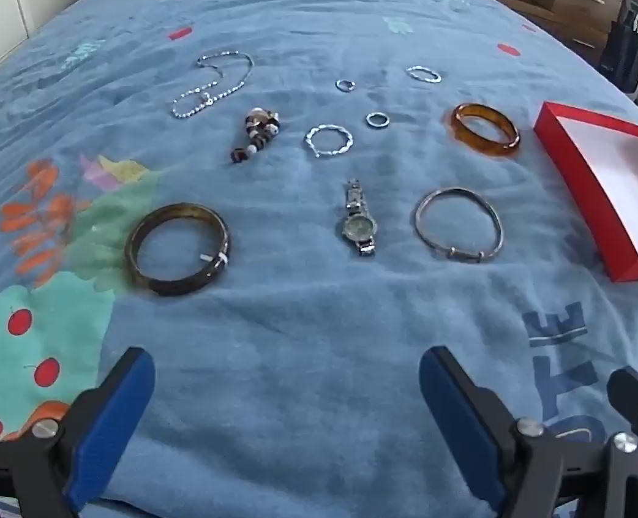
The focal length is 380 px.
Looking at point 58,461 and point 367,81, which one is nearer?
point 58,461

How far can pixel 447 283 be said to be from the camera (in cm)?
23.8

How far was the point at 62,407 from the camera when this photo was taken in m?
0.177

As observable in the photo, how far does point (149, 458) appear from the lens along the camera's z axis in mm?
167

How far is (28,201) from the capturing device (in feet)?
0.878

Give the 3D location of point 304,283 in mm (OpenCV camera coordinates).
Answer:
(-9, 15, 236)

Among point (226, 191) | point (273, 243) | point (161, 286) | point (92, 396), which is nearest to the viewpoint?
point (92, 396)

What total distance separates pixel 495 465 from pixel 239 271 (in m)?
0.198

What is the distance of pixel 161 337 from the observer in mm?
208

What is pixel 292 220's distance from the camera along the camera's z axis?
266 millimetres

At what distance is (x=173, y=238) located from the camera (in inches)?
9.92

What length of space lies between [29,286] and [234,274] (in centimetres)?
16.6

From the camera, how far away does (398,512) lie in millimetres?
166

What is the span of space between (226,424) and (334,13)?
2.069 feet

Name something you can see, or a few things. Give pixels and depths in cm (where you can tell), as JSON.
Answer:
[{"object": "dark bangle", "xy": [178, 249]}, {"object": "blue bedspread", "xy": [292, 355], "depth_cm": 20.8}, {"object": "silver bangle", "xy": [458, 224]}, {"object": "twisted silver bracelet", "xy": [327, 141]}, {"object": "amber bangle", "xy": [485, 130]}, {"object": "bead chain", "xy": [211, 85]}]

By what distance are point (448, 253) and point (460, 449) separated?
0.605 ft

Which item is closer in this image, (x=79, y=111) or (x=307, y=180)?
(x=307, y=180)

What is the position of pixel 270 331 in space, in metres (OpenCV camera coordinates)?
(-0.028, 0.042, 0.215)
